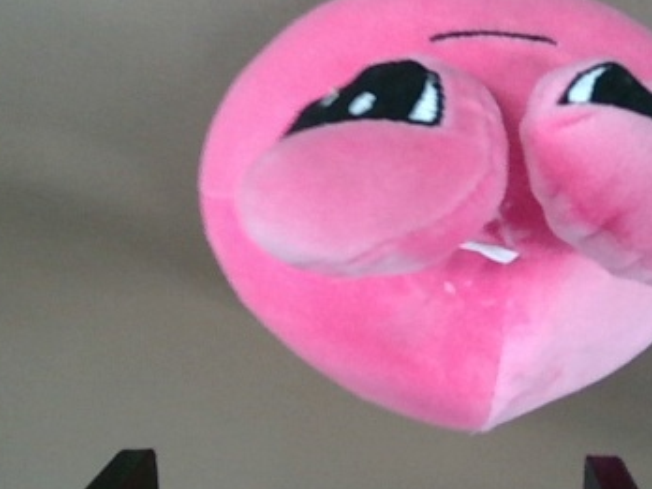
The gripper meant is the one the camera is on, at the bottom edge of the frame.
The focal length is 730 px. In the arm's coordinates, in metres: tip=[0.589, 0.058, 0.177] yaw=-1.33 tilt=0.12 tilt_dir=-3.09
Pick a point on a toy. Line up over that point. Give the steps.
Toy: pixel (459, 225)
Going straight down, the gripper lands at: (391, 376)
Gap right in the image ~ 0.018 m
Gap up in the image ~ 0.060 m
Image right, in the arm's axes = (cos(yaw), sin(yaw)) = (cos(-1.33), sin(-1.33)) = (0.238, -0.971)
Image up, in the arm's axes = (-sin(yaw), cos(yaw)) = (0.971, 0.238)
Move = gap right * image right + gap up * image up = 0.018 * (0.238, -0.971) + 0.060 * (0.971, 0.238) = (0.063, -0.003) m
Target = tip + move = (0.589, 0.058) + (0.063, -0.003) = (0.652, 0.055) m
Length of the move = sqrt(0.063**2 + (-0.003)**2) = 0.063 m
Lined up already (within 0.02 m)? 0.063 >= 0.02, so no
